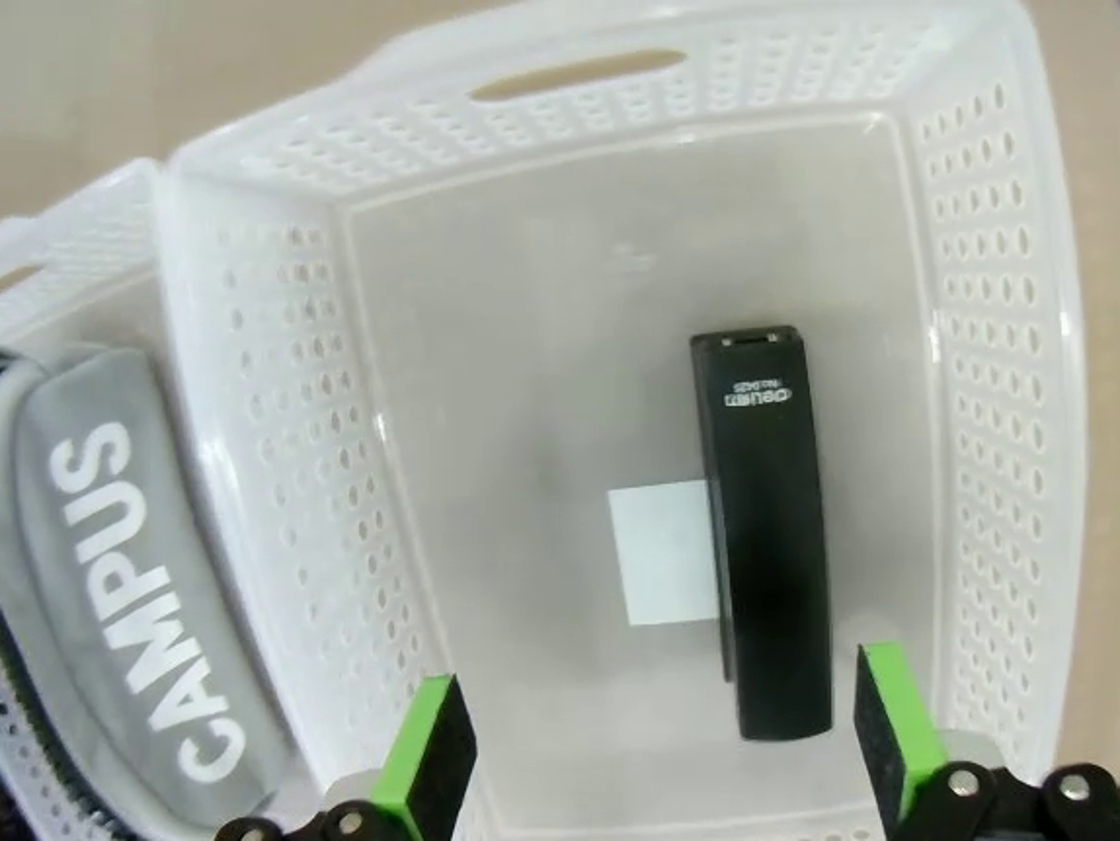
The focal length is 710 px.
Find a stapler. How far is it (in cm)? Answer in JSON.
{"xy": [760, 529], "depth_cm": 18.0}
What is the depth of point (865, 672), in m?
0.124
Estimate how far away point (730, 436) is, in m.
0.180
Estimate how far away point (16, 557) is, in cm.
18.1
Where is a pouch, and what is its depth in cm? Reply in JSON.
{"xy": [129, 588], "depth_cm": 22.1}
